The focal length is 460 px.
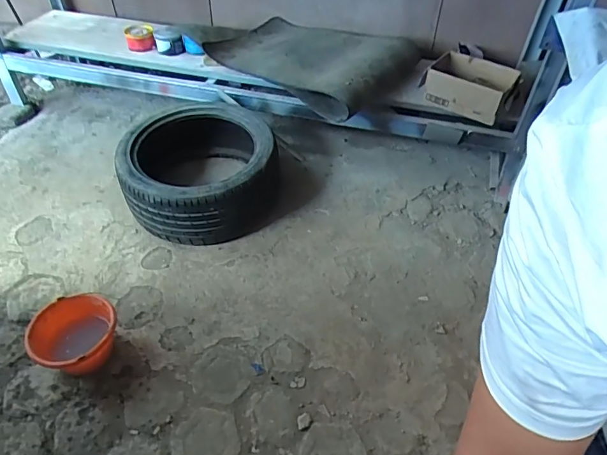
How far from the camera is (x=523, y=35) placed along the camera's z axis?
2.033m

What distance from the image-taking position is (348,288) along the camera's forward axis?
1.653 metres

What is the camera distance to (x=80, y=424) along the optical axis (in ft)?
4.242

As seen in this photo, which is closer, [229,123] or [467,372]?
[467,372]

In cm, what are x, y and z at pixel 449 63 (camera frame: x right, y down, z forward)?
(55.7, -62.8, 176.5)

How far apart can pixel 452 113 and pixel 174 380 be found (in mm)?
1331

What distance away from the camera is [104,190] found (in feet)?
6.410

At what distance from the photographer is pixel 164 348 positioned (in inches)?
57.77

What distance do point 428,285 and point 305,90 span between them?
0.848 m

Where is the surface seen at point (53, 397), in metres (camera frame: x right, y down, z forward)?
(-0.725, 0.494, 1.337)

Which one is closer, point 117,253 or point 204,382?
point 204,382

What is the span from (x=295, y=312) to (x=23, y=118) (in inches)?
66.48

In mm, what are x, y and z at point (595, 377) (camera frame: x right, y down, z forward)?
(171, 88, 270)

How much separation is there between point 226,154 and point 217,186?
52.3 centimetres

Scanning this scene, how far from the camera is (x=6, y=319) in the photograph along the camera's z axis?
1.504 m

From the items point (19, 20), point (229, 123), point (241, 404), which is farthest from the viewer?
point (19, 20)

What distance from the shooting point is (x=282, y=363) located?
1.442 m

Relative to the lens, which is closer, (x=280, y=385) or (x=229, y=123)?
(x=280, y=385)

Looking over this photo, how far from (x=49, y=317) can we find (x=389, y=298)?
3.511 feet

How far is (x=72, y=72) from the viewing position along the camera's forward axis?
6.683ft

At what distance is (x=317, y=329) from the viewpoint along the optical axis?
153.1 cm

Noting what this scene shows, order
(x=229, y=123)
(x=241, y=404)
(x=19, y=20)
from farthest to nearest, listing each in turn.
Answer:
(x=19, y=20)
(x=229, y=123)
(x=241, y=404)

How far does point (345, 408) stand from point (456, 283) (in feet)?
2.008
